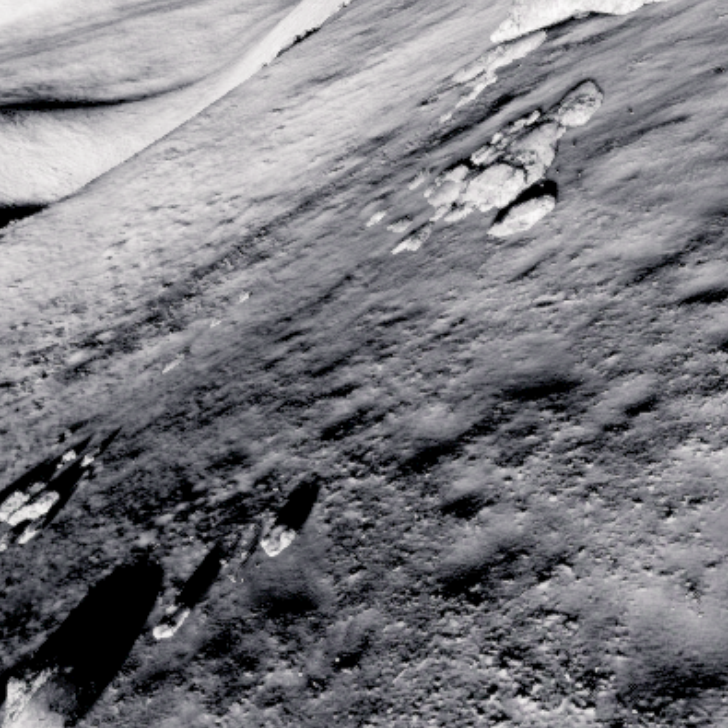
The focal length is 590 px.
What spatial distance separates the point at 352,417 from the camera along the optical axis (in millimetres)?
9617

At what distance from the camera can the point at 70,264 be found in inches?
1447

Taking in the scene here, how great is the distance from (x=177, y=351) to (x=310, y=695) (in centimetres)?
1441

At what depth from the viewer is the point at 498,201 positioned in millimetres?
12272

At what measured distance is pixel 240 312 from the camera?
1822cm

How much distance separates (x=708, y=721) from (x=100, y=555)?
9.89 metres

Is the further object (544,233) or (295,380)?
(295,380)

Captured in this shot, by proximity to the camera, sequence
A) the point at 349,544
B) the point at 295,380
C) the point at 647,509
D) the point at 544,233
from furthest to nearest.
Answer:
1. the point at 295,380
2. the point at 544,233
3. the point at 349,544
4. the point at 647,509

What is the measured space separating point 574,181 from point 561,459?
7.04 metres

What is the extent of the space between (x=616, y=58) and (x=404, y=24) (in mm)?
25929

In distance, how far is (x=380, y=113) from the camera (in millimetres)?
27311

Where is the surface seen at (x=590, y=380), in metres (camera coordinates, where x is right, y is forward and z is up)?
(2.89, 7.15, -0.21)

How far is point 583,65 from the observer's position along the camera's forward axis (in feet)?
54.7

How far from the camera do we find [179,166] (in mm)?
39942

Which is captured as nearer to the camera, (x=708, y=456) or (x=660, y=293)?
(x=708, y=456)

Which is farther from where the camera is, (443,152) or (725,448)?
(443,152)

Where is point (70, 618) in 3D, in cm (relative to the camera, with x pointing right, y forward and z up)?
(-444, 965, -395)

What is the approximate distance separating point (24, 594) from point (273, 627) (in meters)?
6.63

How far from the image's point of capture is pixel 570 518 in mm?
5770

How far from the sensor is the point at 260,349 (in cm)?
1462

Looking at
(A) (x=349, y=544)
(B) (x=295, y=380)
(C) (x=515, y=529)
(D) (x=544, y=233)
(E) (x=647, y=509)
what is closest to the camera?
(E) (x=647, y=509)

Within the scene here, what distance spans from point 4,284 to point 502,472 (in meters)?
39.3

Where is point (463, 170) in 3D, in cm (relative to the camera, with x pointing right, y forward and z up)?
(256, 1469, 481)
